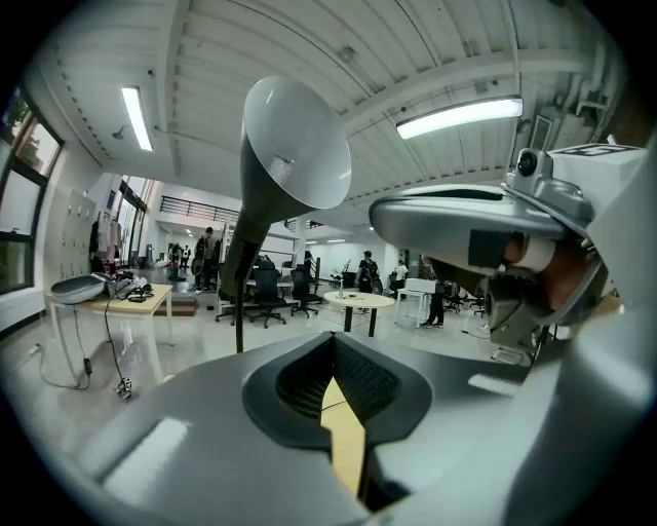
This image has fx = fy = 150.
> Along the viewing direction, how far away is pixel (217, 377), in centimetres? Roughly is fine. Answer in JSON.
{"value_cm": 5}
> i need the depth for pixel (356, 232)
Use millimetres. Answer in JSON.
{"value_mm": 7640}
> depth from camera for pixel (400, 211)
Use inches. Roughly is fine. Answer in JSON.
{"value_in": 3}
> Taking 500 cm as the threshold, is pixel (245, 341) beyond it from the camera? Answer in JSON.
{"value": false}
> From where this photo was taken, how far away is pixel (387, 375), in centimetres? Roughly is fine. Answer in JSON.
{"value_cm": 6}
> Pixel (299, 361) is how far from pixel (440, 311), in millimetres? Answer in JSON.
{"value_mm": 6182}
